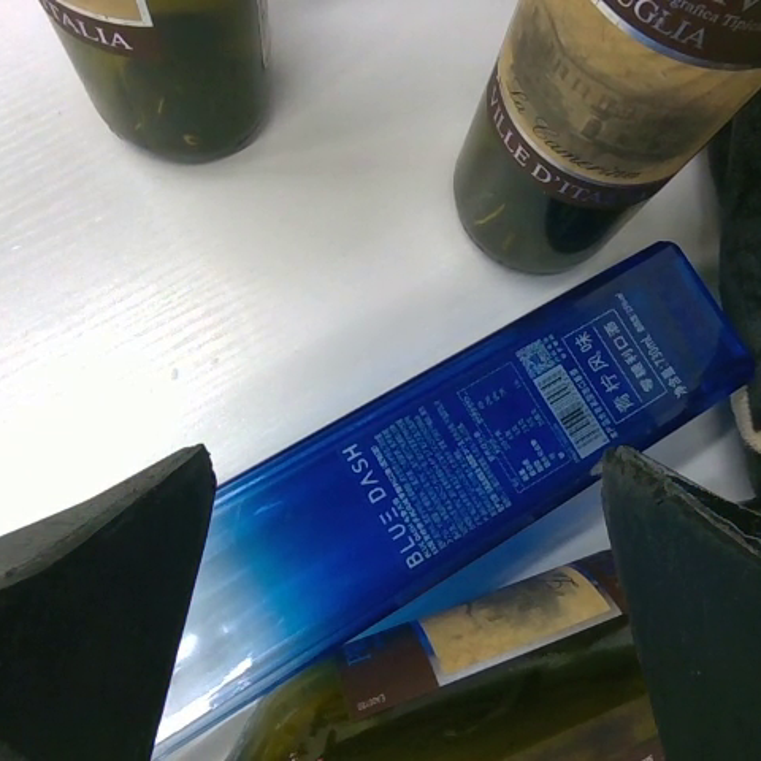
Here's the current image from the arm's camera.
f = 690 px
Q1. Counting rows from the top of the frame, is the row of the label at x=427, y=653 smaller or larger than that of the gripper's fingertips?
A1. larger

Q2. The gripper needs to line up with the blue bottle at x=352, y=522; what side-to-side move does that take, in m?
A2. left 0.016 meters

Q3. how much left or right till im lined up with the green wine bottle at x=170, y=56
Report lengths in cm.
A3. left 7.7 centimeters

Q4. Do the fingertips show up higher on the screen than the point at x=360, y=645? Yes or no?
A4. yes

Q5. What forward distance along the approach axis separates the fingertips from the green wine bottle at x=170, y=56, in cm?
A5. 14.0 centimeters

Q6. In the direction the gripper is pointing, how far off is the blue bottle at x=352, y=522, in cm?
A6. 1.7 centimeters

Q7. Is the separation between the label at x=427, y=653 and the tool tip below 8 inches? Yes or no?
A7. yes

